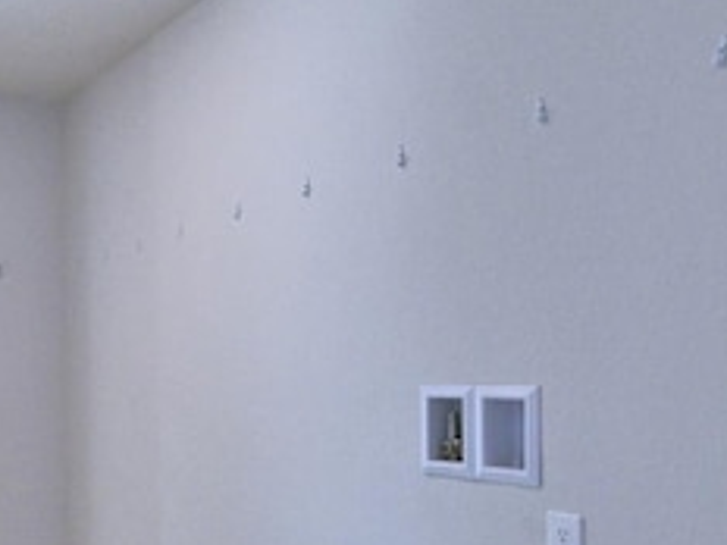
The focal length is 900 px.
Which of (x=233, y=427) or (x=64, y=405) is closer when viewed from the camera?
(x=233, y=427)

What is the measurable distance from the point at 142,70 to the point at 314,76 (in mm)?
1063

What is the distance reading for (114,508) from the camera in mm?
3273

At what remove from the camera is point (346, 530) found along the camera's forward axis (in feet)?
7.19

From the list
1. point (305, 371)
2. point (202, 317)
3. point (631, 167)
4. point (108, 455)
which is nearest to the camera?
point (631, 167)

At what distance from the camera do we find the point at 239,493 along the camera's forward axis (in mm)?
2600

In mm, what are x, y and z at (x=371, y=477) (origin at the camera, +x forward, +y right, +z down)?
(2130, 7, 490)

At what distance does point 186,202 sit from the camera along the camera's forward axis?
2913 millimetres

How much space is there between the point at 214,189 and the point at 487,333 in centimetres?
120

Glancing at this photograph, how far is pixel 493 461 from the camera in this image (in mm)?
1849

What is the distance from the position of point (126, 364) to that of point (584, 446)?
6.57ft

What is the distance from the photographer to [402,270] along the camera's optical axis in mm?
2089

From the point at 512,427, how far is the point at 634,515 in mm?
305

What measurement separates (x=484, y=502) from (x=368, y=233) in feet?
2.27

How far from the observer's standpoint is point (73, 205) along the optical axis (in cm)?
368

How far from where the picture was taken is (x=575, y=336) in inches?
68.1

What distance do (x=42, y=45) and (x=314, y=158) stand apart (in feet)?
4.47

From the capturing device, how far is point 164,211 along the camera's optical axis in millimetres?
3033

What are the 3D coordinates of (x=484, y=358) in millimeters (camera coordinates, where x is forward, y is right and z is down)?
(1888, 229, 181)

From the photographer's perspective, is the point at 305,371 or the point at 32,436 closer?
the point at 305,371

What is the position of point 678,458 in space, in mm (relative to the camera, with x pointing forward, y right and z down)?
(1556, 495, 310)

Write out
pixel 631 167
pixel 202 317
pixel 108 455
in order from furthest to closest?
pixel 108 455, pixel 202 317, pixel 631 167

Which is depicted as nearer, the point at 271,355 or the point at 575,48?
the point at 575,48
